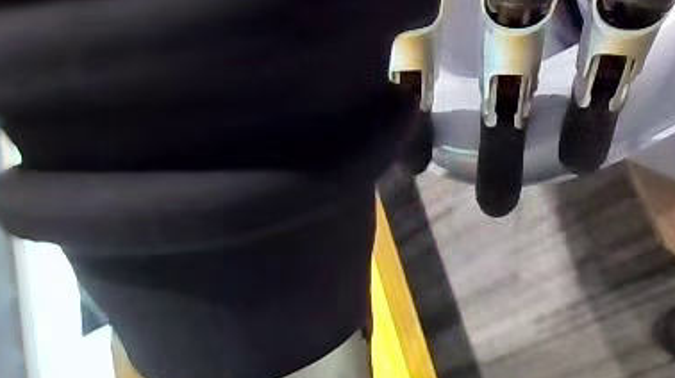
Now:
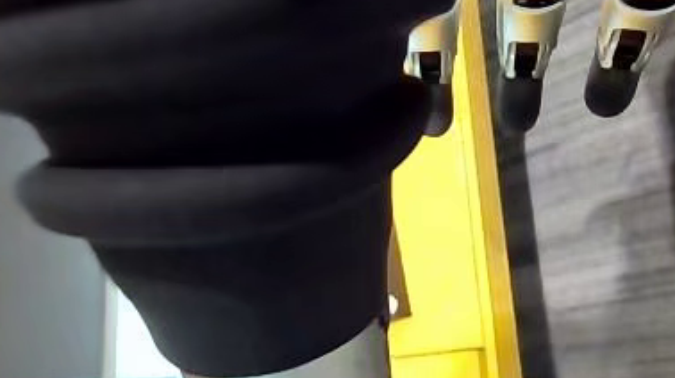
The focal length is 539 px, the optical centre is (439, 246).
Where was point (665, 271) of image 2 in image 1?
[574, 306]
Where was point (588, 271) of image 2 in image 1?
[507, 319]
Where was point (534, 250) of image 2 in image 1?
[455, 309]
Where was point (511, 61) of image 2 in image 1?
moved
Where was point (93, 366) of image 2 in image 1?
out of view
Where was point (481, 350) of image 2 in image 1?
out of view
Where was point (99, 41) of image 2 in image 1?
on the gripper
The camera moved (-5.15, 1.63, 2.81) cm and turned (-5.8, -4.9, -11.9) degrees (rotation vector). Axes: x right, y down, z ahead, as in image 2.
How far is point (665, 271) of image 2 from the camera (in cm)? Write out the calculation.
Same point in image 1: (574, 306)
Lens distortion: small
With the camera's turn undone = (574, 306) rotated by (5.8, 4.9, 11.9) degrees = (612, 284)
Shift in x = 612 - 665 = -53 px
Pixels from centre = 612 - 439 = 173 px
Depth = (focal length * move right - pixels from centre * move ahead) / shift = (539 * (-5.15) - 173 * 2.81) / (-53) = (-2775.85 - 486.13) / (-53) = -3261.98 / (-53) = 61.5 cm
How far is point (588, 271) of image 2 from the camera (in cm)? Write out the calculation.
Same point in image 1: (507, 319)
Lens distortion: small
With the camera's turn undone = (507, 319) rotated by (5.8, 4.9, 11.9) degrees = (542, 282)
Shift in x = 542 - 588 = -46 px
Pixels from centre = 542 - 439 = 103 px
Depth = (focal length * move right - pixels from centre * move ahead) / shift = (539 * (-5.15) - 103 * 2.81) / (-46) = (-2775.85 - 289.43) / (-46) = -3065.28 / (-46) = 66.6 cm
